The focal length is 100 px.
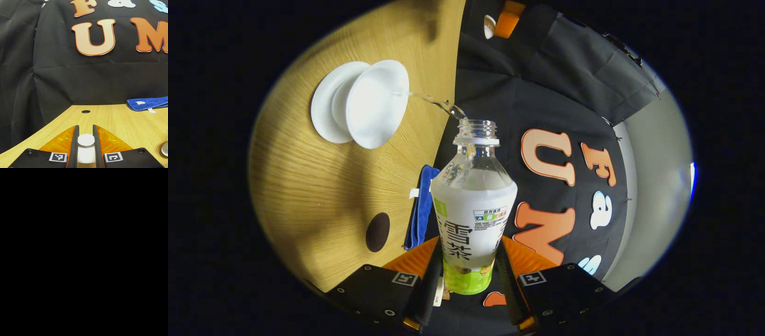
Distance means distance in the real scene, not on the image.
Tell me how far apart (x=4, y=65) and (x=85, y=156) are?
0.59 metres

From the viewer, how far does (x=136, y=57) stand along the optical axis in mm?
576

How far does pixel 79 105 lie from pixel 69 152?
2.332 feet

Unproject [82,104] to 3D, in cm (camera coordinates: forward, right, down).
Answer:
(76.8, -1.5, 18.1)

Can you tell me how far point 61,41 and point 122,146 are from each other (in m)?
0.80

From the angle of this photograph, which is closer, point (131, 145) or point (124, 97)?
point (131, 145)

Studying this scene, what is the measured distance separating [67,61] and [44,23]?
458mm

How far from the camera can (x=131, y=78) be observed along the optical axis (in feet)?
2.04

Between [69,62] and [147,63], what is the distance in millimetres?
564

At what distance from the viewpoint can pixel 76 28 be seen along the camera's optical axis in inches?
25.50

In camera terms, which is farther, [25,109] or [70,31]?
[70,31]

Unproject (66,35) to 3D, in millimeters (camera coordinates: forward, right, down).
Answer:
(681, -136, -434)

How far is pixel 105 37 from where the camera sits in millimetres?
610

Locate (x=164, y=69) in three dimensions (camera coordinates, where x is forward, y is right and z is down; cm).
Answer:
(52.1, 57.8, -12.0)

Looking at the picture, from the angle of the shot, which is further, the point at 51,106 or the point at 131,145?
the point at 51,106

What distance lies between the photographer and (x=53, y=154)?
2.58 inches

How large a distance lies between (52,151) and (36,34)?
2.865ft

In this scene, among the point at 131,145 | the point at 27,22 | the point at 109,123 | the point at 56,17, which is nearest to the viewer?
the point at 131,145

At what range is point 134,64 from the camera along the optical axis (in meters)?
0.59

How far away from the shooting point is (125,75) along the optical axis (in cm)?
63.2

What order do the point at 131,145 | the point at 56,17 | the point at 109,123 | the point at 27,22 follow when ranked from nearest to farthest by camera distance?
the point at 131,145
the point at 109,123
the point at 27,22
the point at 56,17

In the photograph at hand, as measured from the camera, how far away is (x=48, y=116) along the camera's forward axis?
29.61 inches

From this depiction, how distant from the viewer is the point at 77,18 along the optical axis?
2.065 ft
